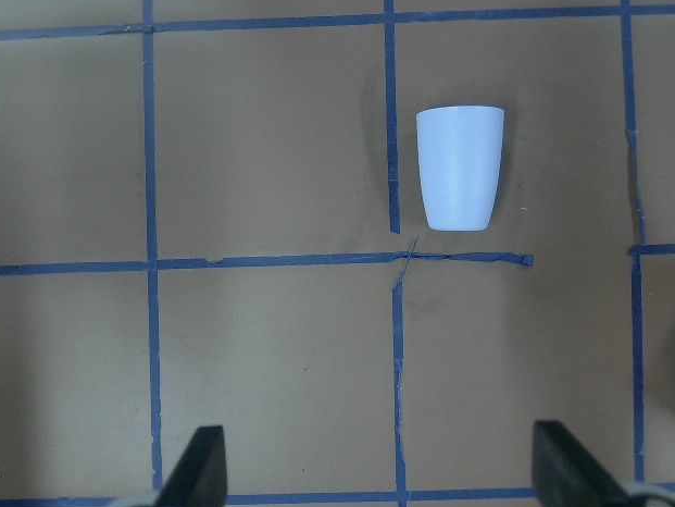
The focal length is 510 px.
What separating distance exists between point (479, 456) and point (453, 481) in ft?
0.119

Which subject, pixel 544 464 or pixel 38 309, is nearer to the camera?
pixel 544 464

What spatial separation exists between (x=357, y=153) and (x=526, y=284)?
0.703 ft

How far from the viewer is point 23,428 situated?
51.0 centimetres

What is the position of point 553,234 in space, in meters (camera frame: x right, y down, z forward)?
(0.216, -0.019, 0.505)

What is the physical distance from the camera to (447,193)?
449mm

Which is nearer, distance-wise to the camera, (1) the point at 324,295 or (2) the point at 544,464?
(2) the point at 544,464

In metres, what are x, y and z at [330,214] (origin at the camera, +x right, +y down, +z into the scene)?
(-0.007, -0.039, 0.507)

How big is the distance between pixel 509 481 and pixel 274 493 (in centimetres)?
23.6

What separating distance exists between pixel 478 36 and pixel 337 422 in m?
0.412

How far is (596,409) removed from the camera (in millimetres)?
504

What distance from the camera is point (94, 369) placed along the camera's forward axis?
0.509 metres

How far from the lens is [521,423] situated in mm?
505

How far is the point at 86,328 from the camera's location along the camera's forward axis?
0.509 m

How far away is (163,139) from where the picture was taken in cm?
50.8

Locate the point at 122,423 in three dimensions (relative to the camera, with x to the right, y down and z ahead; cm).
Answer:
(-21.8, 17.2, 50.9)

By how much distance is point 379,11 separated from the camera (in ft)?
1.658

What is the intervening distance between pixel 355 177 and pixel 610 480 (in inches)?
16.38

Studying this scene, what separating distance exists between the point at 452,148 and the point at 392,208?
0.093 m

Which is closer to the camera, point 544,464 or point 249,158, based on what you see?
point 544,464

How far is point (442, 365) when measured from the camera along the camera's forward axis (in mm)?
506
